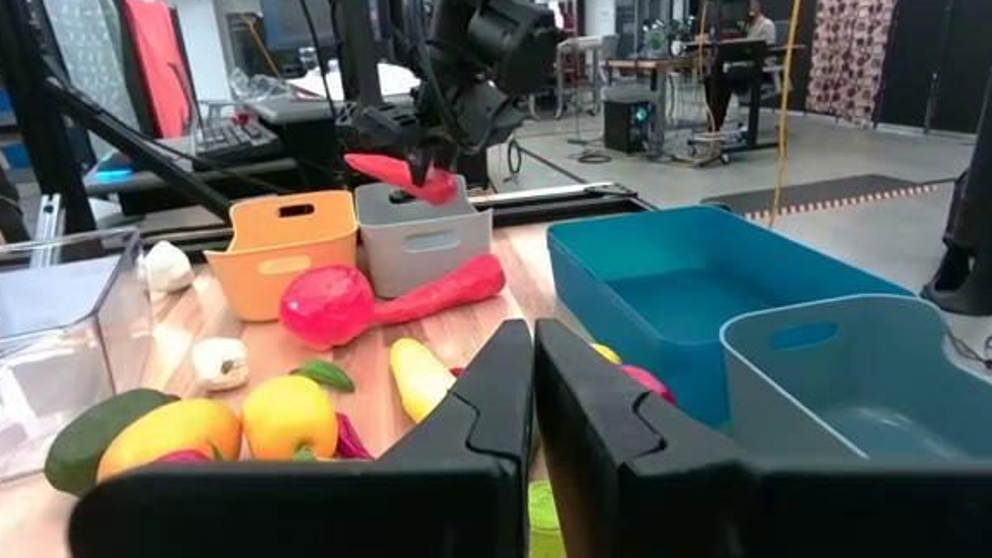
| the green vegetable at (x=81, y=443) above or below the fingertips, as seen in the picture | below |
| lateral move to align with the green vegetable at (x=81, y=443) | left by 23.5 cm |
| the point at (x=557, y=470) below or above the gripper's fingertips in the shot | below |
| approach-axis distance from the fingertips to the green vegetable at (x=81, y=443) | 16.0 cm |
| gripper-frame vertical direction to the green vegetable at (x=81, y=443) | down |
